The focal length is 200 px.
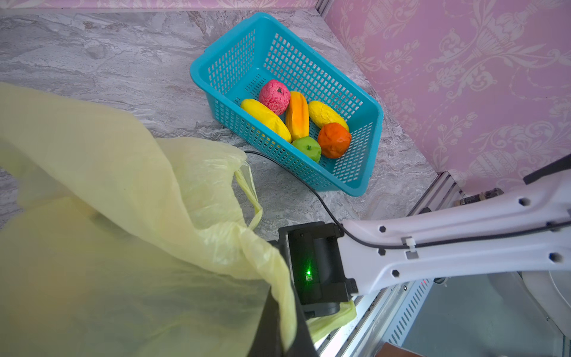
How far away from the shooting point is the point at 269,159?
0.420m

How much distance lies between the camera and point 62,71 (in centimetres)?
33.5

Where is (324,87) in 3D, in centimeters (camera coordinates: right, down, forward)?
(9.9, -19.8, 48.8)

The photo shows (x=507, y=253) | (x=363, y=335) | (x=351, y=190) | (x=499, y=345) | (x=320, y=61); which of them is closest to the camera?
(x=507, y=253)

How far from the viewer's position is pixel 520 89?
49.7 centimetres

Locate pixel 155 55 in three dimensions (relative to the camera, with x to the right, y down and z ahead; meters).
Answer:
(-0.265, -0.232, 0.416)

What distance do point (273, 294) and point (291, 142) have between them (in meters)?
0.377

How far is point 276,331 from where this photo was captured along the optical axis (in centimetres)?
6.3

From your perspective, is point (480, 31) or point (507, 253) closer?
point (507, 253)

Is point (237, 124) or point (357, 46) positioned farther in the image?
point (357, 46)

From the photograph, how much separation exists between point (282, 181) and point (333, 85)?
9.92 inches

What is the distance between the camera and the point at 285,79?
506mm

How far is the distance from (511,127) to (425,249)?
0.638 meters

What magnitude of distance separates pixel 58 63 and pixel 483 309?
1.035 metres

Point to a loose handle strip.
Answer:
(251, 191)

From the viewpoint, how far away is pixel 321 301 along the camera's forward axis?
19.1 centimetres

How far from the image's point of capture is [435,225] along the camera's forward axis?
0.164m

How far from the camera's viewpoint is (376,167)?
55.3cm
